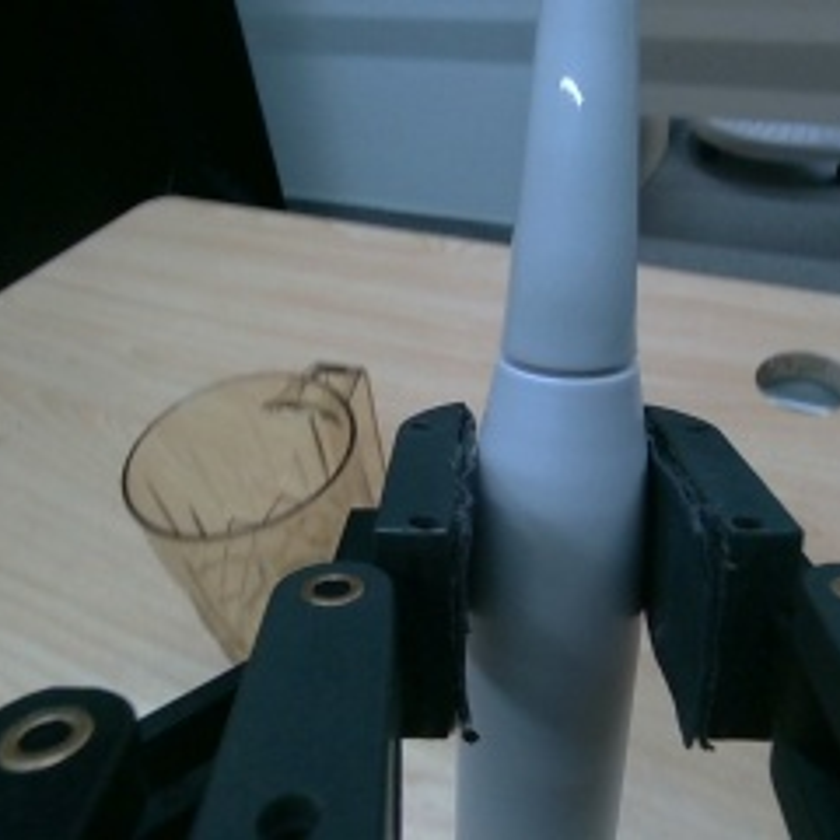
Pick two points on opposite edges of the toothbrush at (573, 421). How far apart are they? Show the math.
Physical size ≈ 1.8 cm
Edge pixels: (485, 416), (642, 426)
Size in pixels = sqrt((642 - 485)^2 + (426 - 416)^2) = 157 px
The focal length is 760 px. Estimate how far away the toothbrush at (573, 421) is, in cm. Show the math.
Depth = focal length * physical size / size in pixels = 760 * 1.8 / 157 = 8.7 cm
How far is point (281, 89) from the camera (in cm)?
156.6
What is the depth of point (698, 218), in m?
1.598
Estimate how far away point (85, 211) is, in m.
1.316
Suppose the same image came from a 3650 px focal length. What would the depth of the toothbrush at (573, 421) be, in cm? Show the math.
Depth = focal length * physical size / size in pixels = 3650 * 1.8 / 157 = 41.8 cm
